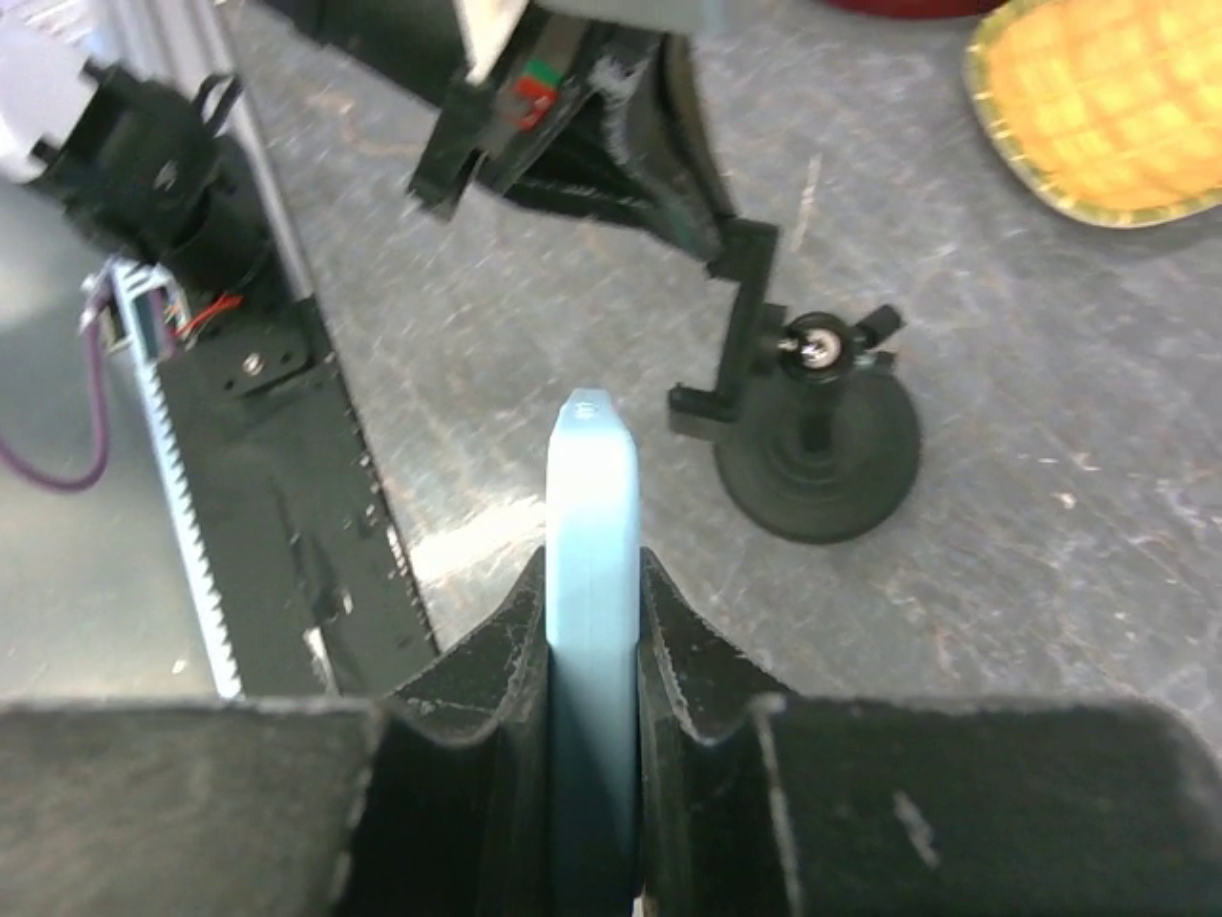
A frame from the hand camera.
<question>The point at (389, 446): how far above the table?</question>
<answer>It's 0.000m up.</answer>
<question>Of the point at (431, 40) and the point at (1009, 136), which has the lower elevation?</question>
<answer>The point at (1009, 136) is lower.</answer>
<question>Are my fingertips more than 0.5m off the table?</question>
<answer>Nope</answer>
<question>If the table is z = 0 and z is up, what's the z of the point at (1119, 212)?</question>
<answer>Its height is 0.036m.</answer>
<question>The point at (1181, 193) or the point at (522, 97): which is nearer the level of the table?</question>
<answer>It's the point at (1181, 193).</answer>
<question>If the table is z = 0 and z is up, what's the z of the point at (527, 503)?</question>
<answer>Its height is 0.000m.</answer>
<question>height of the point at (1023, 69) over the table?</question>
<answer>It's 0.019m up.</answer>
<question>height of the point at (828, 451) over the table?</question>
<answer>Its height is 0.016m.</answer>
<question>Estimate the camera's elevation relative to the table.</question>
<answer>The camera is at 0.423m.</answer>
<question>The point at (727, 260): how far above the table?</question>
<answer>It's 0.188m up.</answer>
